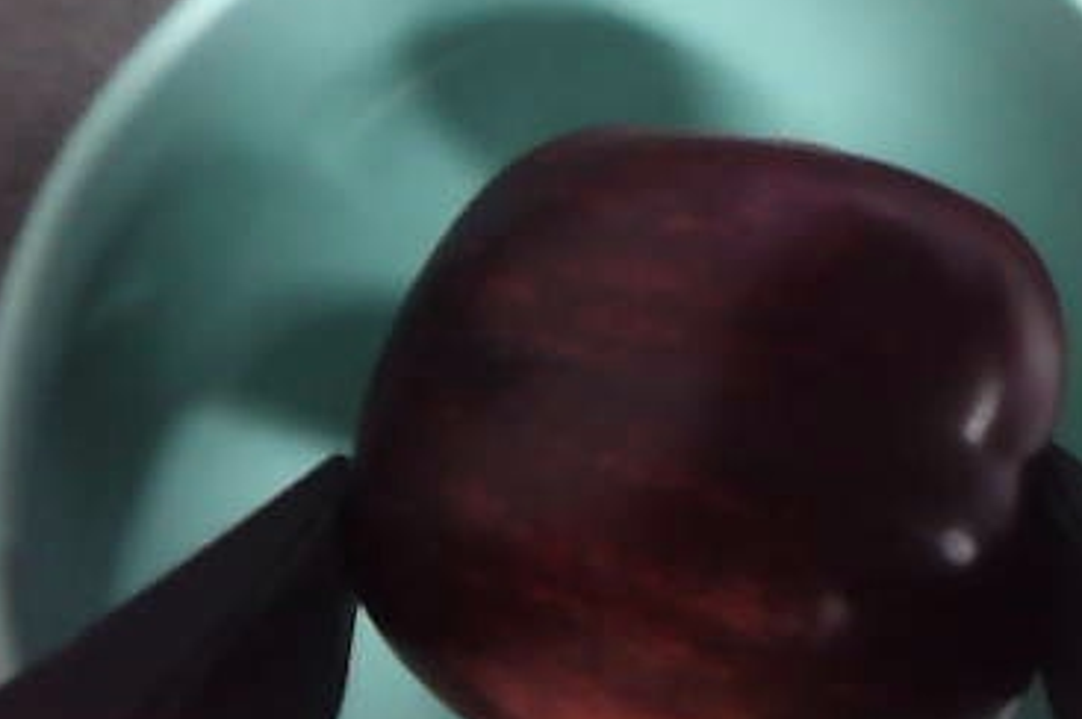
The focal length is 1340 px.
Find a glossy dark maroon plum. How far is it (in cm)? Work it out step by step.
Pixel: (711, 408)
Edge pixels: (362, 446), (1016, 507)
Span in the image = sqrt((1016 - 362)^2 + (507 - 446)^2) = 657 px
True span: about 5.4 cm
Distance = focal length * true span / span in the image = 1340 * 5.4 / 657 = 11.0 cm
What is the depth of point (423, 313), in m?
0.117
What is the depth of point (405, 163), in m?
0.167
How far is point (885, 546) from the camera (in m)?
0.102
